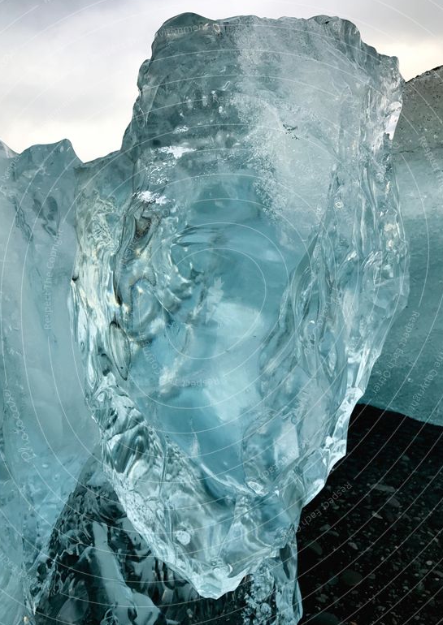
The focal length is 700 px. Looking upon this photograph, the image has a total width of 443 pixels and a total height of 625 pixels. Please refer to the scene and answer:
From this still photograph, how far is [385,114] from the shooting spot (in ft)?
4.14

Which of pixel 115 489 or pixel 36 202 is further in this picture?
pixel 36 202

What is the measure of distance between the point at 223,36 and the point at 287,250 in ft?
1.30

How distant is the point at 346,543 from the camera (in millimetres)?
1570

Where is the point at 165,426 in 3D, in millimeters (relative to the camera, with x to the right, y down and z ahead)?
(-85, 173, 1062)

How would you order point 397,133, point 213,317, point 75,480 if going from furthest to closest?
point 397,133, point 75,480, point 213,317

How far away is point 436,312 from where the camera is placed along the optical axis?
222 cm

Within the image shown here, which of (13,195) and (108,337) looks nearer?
(108,337)

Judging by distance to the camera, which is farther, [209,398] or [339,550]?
[339,550]

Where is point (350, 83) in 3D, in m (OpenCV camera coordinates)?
(0.21, -0.38, 1.17)

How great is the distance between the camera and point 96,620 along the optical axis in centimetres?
128

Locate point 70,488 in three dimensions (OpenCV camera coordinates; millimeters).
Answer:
(-301, 351, 1396)

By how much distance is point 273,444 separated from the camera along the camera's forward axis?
1.02m

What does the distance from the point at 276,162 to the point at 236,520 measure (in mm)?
539

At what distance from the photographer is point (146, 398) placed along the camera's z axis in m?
1.06

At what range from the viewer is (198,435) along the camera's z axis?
104 centimetres

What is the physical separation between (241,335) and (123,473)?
31 cm

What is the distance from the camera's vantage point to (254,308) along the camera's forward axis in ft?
3.37

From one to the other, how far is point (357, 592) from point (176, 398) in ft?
2.21

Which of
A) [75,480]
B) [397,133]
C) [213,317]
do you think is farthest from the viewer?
[397,133]

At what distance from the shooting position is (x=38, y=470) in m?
1.39

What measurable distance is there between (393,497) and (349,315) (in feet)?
2.73

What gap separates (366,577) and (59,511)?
0.65 metres
